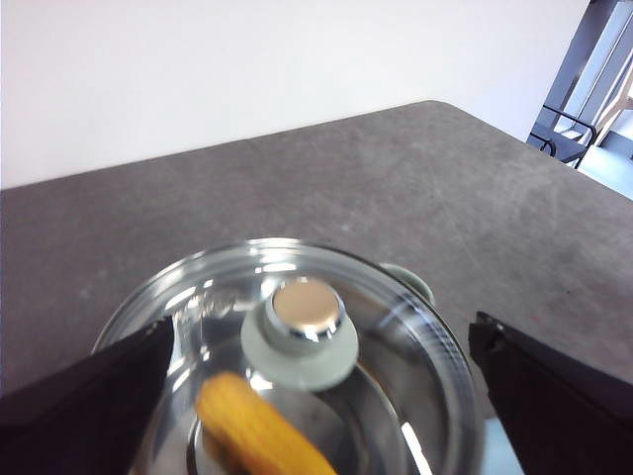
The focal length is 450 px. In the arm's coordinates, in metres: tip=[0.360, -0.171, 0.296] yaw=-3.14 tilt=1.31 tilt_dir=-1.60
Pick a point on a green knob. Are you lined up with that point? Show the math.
Green knob: pixel (299, 321)
Spot straight below the gripper: below the image
Offset right in the image ≈ -0.003 m
Offset up in the image ≈ 0.084 m
Image right, in the arm's axes = (cos(yaw), sin(yaw)) = (cos(-3.14), sin(-3.14)) = (-1.000, -0.002)
Image up, in the arm's axes = (-sin(yaw), cos(yaw)) = (0.002, -1.000)
Move = offset right × image right + offset up × image up = -0.003 × (-1.000, -0.002) + 0.084 × (0.002, -1.000) = (0.003, -0.084) m
Goal = tip + move = (0.360, -0.171) + (0.003, -0.084) = (0.363, -0.255) m
Distance to move = √(0.003² + (-0.084)²) = 0.084 m
Lined up (within 0.02 m)? 0.084 ≥ 0.02, so no
